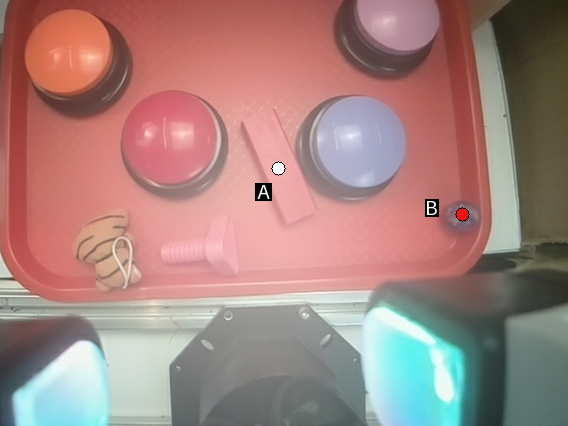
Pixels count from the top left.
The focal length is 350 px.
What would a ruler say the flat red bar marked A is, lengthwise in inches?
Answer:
Roughly 3.6 inches.
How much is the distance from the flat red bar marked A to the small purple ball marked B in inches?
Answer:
Straight line: 6.2 inches.
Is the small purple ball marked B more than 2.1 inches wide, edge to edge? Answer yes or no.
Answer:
no
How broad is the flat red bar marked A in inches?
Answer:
Roughly 1.2 inches.
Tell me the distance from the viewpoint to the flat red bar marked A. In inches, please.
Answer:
10.8 inches from the camera.
